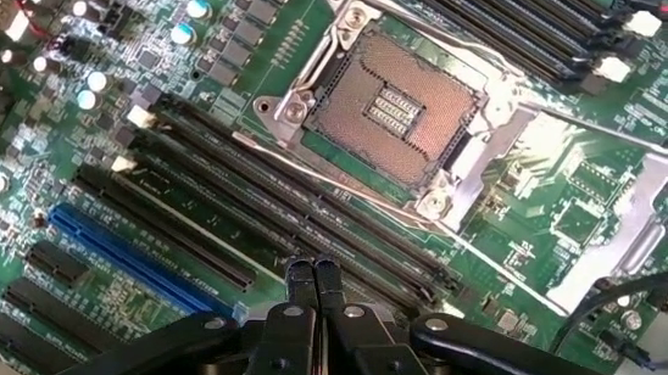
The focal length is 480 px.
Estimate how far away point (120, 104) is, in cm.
21.1
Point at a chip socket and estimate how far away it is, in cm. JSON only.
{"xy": [390, 107], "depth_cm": 20.3}
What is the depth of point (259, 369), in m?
0.084
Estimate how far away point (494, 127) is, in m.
0.197
